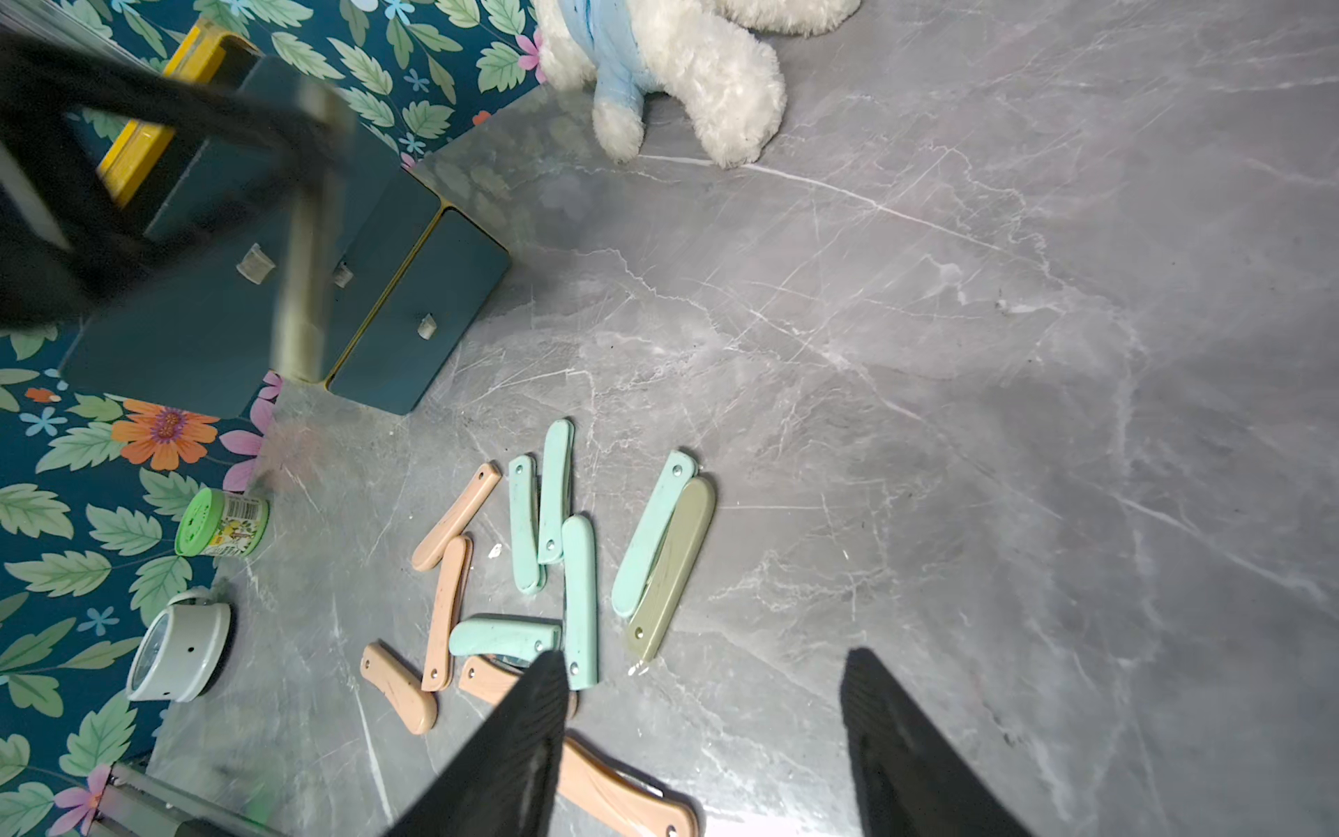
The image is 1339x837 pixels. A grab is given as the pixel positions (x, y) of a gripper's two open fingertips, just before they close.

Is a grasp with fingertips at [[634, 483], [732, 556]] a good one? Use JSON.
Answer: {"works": true}

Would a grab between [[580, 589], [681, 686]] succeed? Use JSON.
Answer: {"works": false, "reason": "slips"}

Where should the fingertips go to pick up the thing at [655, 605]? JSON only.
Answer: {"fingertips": [[627, 527], [707, 577]]}

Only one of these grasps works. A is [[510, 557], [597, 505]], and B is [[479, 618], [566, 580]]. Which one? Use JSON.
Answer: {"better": "A", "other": "slips"}

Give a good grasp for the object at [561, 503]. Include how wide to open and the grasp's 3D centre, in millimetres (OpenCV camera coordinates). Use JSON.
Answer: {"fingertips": [[508, 543], [604, 518]], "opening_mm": 88, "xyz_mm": [-95, 80, 328]}

